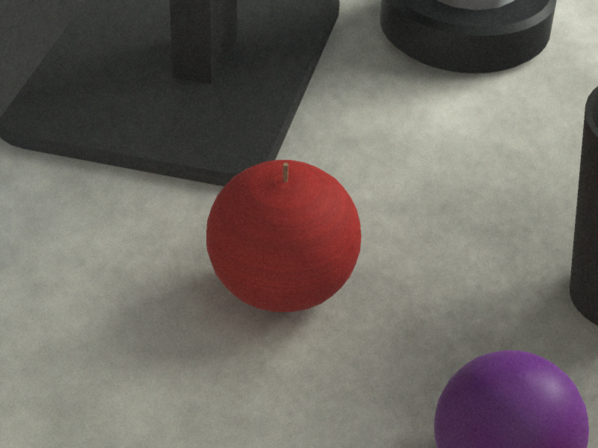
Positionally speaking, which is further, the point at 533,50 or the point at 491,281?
the point at 533,50

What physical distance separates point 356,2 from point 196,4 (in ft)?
0.544

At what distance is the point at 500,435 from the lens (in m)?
0.531

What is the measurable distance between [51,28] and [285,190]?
0.133 metres

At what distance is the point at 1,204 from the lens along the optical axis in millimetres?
716

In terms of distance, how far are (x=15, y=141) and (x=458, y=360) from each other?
292 millimetres

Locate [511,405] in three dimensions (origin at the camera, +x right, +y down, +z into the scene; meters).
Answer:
(0.088, 0.075, 0.533)

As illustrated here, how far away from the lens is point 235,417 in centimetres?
60.5

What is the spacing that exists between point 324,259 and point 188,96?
0.204 m

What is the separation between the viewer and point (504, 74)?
2.711 ft

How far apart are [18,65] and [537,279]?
0.961ft

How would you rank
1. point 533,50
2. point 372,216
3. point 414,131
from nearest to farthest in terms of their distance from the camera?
1. point 372,216
2. point 414,131
3. point 533,50

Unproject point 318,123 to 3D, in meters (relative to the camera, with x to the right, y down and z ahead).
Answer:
(0.012, -0.061, 0.781)

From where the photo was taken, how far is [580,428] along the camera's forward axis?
0.542 metres

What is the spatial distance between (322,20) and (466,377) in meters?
0.364

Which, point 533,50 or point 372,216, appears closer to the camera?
point 372,216

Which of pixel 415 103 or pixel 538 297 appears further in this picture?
pixel 415 103

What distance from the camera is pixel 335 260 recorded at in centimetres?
62.2

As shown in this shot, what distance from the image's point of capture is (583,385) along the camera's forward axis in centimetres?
62.7

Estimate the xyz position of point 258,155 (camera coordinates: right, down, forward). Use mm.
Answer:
(-23, -39, 739)

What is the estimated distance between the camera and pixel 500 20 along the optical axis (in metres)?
0.809

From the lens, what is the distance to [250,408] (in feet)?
2.002

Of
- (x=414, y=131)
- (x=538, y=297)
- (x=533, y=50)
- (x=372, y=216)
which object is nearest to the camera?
(x=538, y=297)
